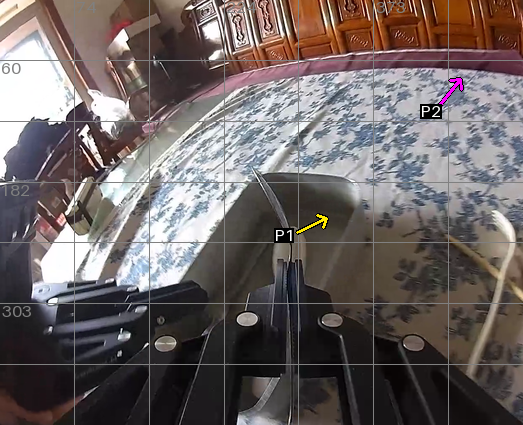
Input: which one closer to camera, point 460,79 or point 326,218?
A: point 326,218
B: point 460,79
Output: A
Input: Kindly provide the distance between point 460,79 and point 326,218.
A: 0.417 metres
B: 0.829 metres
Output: A
